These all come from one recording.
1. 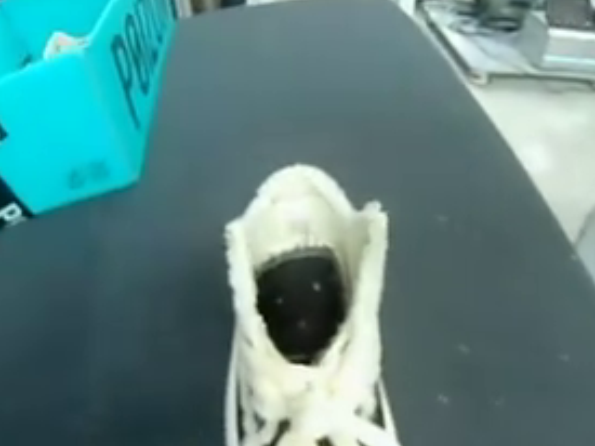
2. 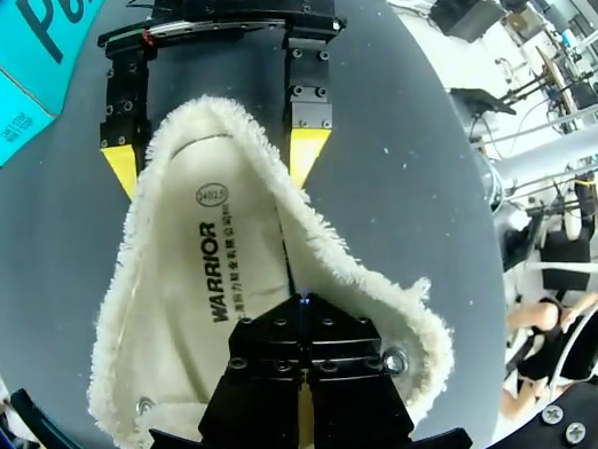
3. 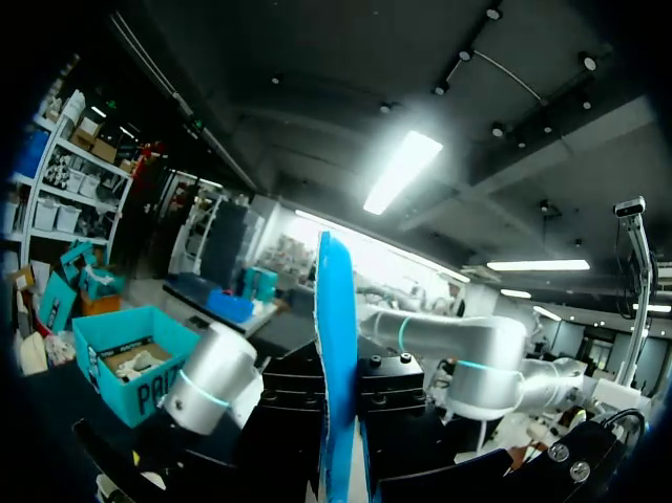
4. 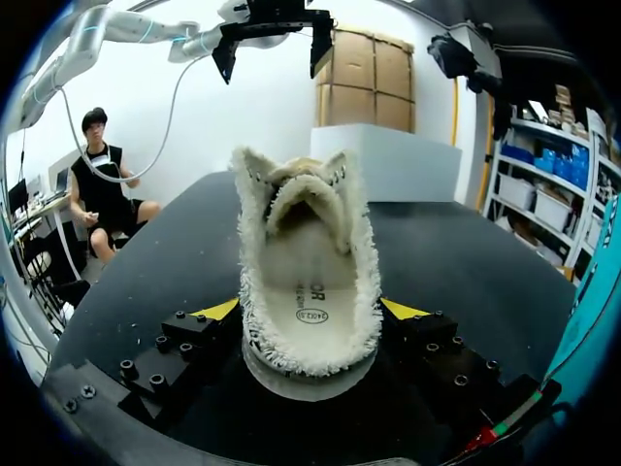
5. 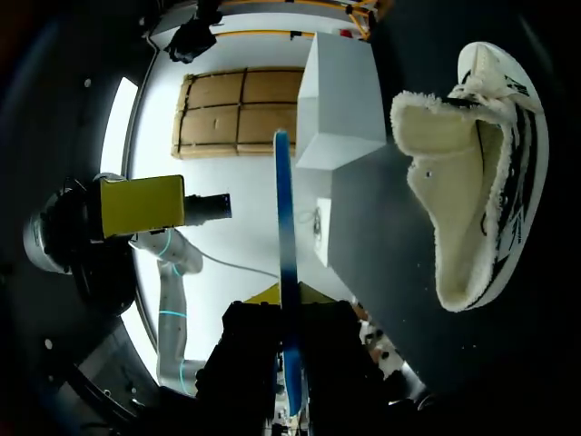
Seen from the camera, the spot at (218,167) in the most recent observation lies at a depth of 145.5 cm.
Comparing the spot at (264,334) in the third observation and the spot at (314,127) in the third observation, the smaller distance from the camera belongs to the spot at (264,334) in the third observation.
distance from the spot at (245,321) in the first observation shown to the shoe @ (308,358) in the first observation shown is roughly 3.7 cm
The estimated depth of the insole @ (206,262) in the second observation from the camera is 11.5 cm.
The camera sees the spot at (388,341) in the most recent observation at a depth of 110.0 cm.
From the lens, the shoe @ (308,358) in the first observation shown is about 22.6 cm away.
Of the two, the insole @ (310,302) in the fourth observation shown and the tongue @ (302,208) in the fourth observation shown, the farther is the tongue.
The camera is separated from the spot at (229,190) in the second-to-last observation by 41.3 cm.
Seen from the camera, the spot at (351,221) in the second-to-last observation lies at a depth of 11.6 cm.
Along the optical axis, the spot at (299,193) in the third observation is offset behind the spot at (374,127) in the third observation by 270.3 cm.
